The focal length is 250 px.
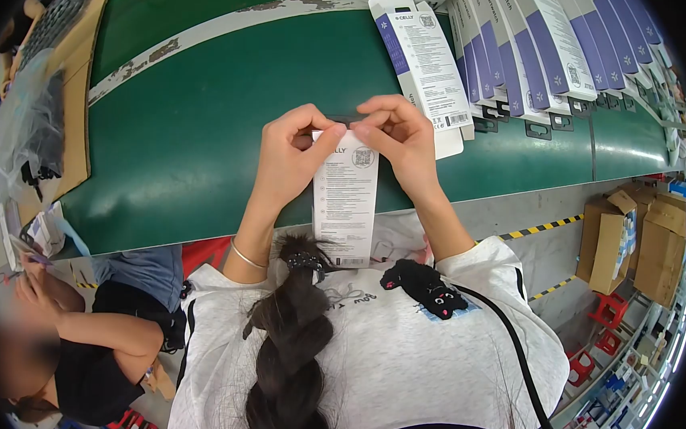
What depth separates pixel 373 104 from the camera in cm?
22.3

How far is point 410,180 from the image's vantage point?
24.2 cm

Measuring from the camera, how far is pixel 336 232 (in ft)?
0.989

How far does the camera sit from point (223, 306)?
0.249 metres

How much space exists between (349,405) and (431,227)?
0.236 metres

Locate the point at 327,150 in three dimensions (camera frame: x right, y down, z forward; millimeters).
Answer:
(-15, -62, 235)

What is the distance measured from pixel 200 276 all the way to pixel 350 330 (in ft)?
0.790

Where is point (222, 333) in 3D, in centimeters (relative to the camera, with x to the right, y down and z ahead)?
(-12.3, 12.3, 21.2)

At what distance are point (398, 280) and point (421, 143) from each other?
138 mm

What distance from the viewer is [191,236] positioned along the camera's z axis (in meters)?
0.321

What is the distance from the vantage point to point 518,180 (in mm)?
331

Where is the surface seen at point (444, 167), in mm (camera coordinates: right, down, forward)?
(143, -66, 323)

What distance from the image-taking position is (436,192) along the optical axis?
26.0cm

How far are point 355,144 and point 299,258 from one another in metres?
0.129

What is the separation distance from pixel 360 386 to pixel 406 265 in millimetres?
146

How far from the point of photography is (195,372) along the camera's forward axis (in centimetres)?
14.8

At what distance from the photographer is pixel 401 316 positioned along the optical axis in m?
0.193

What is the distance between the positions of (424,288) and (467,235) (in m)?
0.148
